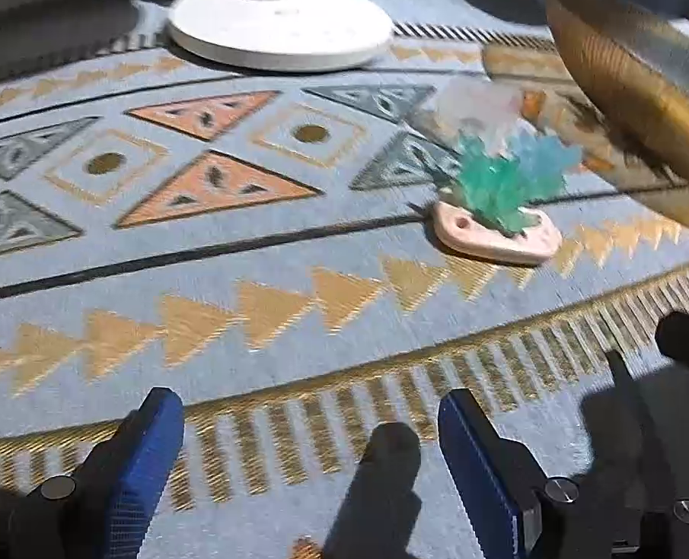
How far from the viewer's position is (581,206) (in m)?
0.223

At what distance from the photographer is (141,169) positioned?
0.187 meters

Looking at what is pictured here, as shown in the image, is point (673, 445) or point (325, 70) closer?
point (673, 445)

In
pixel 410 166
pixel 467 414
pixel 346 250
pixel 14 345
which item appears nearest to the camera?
pixel 467 414

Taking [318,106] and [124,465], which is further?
[318,106]

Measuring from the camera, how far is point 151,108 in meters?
0.217

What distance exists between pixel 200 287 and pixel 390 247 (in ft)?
0.240

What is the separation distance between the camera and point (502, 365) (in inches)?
6.09

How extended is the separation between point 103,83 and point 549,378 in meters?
0.270

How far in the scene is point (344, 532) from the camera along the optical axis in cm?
11.3

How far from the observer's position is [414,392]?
143mm

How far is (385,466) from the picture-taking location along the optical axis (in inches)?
4.99

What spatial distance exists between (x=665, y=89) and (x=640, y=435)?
189 millimetres

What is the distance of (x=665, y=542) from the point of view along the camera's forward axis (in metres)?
0.061

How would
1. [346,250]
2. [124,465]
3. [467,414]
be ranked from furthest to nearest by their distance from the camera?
[346,250] > [467,414] > [124,465]

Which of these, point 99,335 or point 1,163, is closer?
point 99,335

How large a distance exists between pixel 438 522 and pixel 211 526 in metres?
0.063

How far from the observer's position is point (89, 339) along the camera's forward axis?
0.134 meters

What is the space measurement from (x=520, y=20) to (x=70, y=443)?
1.685 ft

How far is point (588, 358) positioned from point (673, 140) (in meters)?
0.171

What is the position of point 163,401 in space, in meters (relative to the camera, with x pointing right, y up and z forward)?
(-0.043, -0.029, 0.104)

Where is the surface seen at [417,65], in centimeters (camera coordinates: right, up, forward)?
(5.1, 14.4, 29.1)

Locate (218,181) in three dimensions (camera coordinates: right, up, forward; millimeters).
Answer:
(-52, 41, 189)
